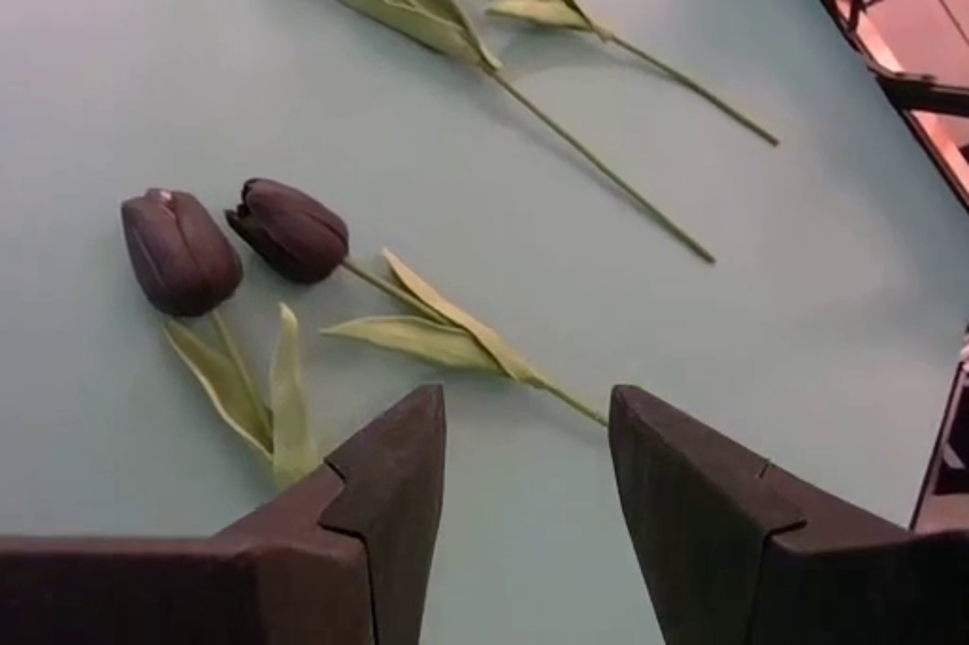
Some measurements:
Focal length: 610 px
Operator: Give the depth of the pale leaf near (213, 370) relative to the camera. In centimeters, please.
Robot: Close to 22.0 centimeters.
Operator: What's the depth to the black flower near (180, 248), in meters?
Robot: 0.206 meters, roughly.
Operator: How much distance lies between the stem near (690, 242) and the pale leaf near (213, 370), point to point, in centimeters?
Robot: About 28.7 centimeters, straight-line.
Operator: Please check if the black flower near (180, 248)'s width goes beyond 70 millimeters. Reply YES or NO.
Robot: NO
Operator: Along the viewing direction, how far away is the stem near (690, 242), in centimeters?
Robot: 38.1 centimeters, roughly.
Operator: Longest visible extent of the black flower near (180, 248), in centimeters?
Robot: Looks like 4.6 centimeters.
